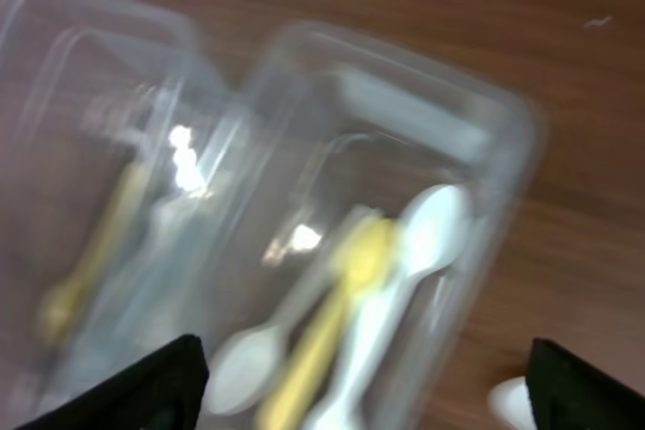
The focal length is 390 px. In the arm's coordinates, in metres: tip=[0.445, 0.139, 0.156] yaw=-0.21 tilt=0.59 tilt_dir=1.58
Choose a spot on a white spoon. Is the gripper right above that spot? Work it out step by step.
White spoon: pixel (436, 214)
Going straight down, the gripper lands at: (401, 303)
Offset right in the image ≈ 0.023 m
Offset up in the image ≈ 0.058 m
Image right, in the arm's axes = (cos(yaw), sin(yaw)) = (cos(-0.21), sin(-0.21)) = (0.978, -0.208)
Image up, in the arm's axes = (-sin(yaw), cos(yaw)) = (0.208, 0.978)
Move = offset right × image right + offset up × image up = 0.023 × (0.978, -0.208) + 0.058 × (0.208, 0.978) = (0.035, 0.052) m
Goal = tip + move = (0.445, 0.139) + (0.035, 0.052) = (0.480, 0.191) m
Distance to move = √(0.035² + 0.052²) = 0.063 m
Lined up (within 0.02 m)? 0.063 ≥ 0.02, so no
